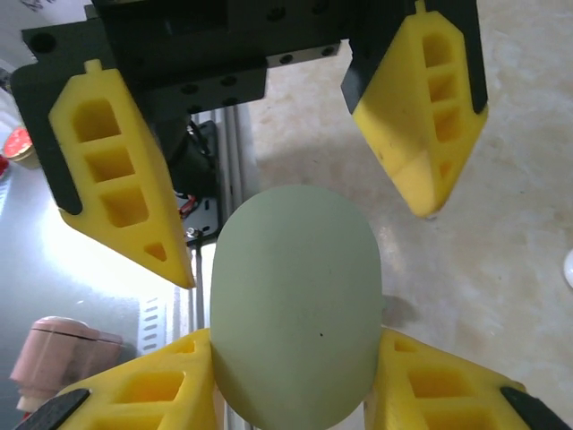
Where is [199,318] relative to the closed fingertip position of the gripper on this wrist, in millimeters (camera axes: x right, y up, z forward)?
(-97, -75, 296)

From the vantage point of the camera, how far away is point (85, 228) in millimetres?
95

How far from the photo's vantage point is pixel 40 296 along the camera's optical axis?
0.500m

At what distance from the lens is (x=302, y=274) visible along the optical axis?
0.079 metres

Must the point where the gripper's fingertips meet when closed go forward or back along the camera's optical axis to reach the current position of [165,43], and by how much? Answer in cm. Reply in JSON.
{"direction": "forward", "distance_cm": 2.1}

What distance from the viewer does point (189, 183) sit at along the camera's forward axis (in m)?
0.446

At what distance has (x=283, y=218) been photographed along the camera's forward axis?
81mm

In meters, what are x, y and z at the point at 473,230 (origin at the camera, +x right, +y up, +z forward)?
(0.175, -0.011, 0.328)

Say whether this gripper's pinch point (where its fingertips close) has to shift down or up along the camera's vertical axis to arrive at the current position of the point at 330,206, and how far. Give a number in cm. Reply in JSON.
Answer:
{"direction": "up", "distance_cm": 3.8}

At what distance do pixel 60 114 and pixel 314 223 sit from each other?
0.072 metres

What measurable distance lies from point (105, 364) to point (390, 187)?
365 millimetres

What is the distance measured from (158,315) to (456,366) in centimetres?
39.6

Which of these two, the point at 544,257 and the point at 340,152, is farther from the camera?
the point at 340,152

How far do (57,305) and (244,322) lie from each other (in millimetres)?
512

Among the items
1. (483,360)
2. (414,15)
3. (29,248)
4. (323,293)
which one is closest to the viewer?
(323,293)

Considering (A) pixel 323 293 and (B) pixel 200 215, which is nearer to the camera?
(A) pixel 323 293

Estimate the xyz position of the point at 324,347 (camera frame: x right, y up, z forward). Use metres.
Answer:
(0.008, -0.029, 0.079)

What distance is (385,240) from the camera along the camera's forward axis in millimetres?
355

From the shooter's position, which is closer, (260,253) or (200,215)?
(260,253)

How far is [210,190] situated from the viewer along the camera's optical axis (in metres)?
0.462

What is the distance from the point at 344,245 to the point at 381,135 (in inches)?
2.60

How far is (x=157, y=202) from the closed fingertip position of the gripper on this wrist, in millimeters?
53

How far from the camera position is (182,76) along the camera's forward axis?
5.15 inches

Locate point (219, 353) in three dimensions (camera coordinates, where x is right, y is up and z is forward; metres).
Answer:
(-0.016, -0.031, 0.081)

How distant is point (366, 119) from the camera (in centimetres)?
13.7

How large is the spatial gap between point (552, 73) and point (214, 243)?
0.420 meters

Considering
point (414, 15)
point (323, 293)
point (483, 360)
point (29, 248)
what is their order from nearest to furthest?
point (323, 293) < point (414, 15) < point (483, 360) < point (29, 248)
